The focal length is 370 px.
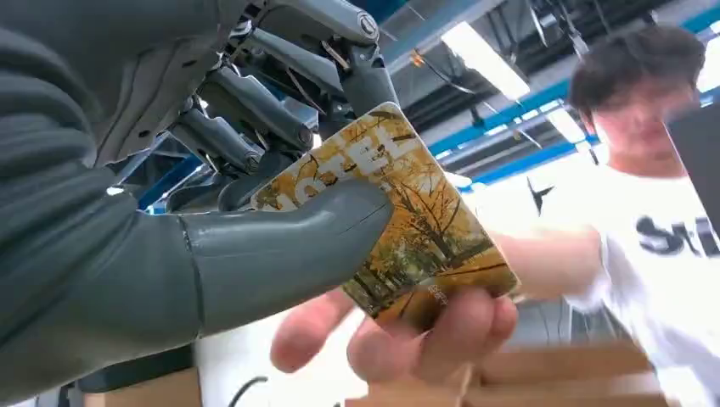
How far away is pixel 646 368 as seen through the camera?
0.171 meters

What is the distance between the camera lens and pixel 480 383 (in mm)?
221

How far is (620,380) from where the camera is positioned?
17.2cm

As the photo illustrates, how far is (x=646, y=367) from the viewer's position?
17.1 centimetres

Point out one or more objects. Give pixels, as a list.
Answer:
- card [407, 229]

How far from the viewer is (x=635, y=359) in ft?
0.568
